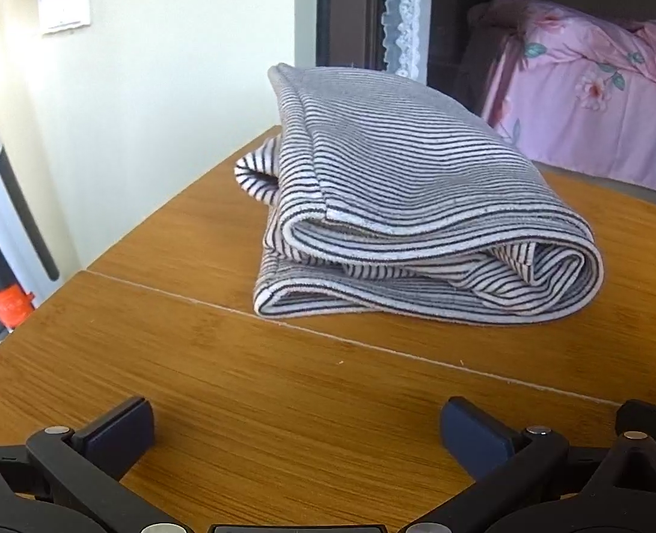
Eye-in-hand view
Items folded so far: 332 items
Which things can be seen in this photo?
A folded striped cloth item, a wooden table, floral bedding, white lace fabric, a pale wall and the gripper's jaws are in view.

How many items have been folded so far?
332 items

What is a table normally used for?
Putting things on

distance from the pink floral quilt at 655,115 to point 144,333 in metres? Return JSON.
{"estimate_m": 1.290}

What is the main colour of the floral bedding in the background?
The floral bedding is mainly pink.

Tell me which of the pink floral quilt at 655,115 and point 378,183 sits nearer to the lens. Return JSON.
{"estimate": "point 378,183"}

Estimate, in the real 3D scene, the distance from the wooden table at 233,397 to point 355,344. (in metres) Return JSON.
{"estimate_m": 0.056}

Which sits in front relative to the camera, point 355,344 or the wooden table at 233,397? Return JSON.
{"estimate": "wooden table at 233,397"}

